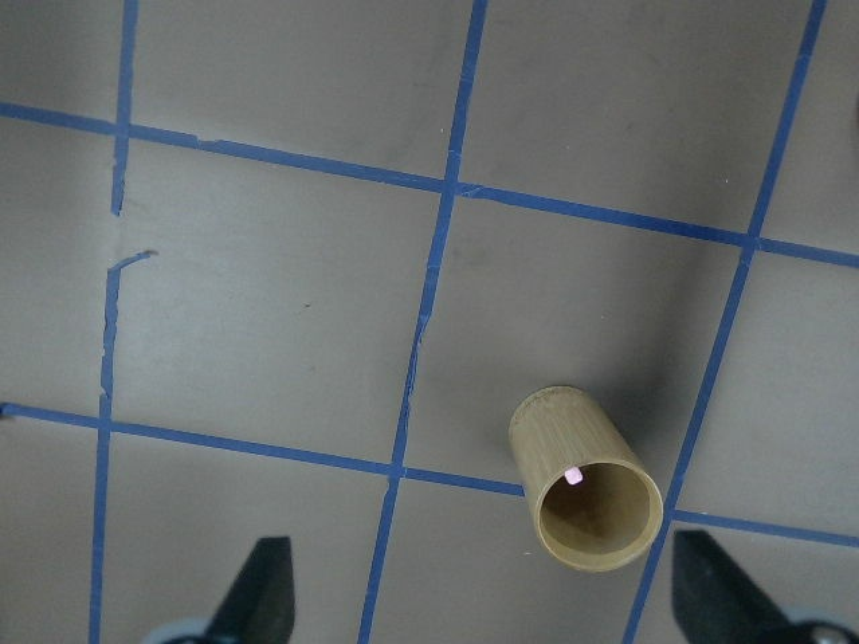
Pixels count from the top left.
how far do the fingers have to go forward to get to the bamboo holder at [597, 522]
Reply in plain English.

Only counting the approach direction, the bamboo holder at [597, 522] is forward of the fingertip plane by 27.4 centimeters.

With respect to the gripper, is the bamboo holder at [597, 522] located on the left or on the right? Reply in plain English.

Measured against the claw, the bamboo holder at [597, 522] lies right.

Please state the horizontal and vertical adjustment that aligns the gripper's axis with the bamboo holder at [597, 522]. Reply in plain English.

In the gripper's frame, pointing the fingers straight at the bamboo holder at [597, 522] calls for a shift of 10.5 centimeters right and 11.6 centimeters down.

